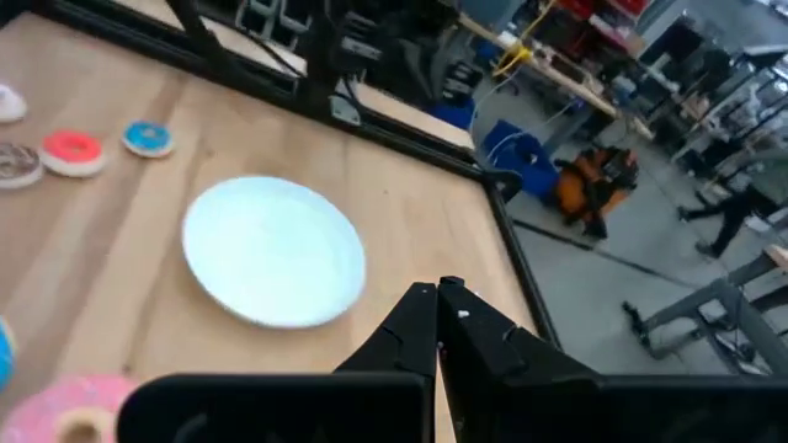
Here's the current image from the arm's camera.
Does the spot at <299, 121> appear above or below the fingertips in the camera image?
above

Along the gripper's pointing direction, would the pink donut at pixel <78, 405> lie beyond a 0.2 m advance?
nope

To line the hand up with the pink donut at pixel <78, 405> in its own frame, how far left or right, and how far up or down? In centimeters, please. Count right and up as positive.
-21.8, -14.5

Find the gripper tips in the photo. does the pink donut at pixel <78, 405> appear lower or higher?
lower

